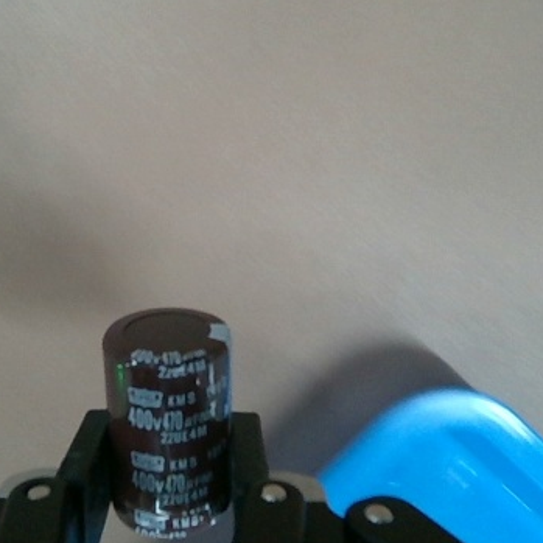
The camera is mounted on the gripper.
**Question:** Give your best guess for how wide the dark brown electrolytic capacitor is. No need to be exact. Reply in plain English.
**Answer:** The breadth of the dark brown electrolytic capacitor is about 3 cm.

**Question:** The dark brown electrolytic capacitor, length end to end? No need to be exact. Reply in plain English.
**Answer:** End to end, the dark brown electrolytic capacitor spans about 5 cm.

